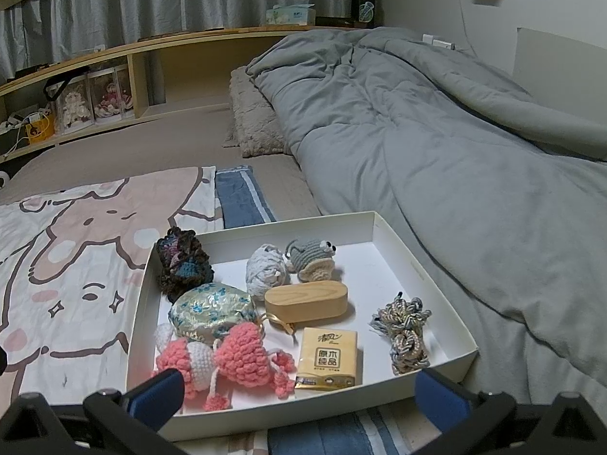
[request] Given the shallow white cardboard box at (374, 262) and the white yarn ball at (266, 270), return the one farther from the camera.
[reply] shallow white cardboard box
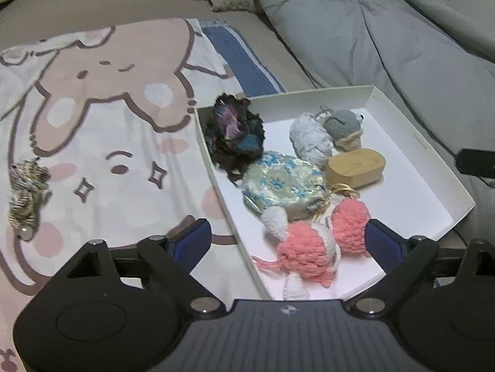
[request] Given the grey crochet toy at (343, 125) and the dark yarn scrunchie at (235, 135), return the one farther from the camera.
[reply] grey crochet toy
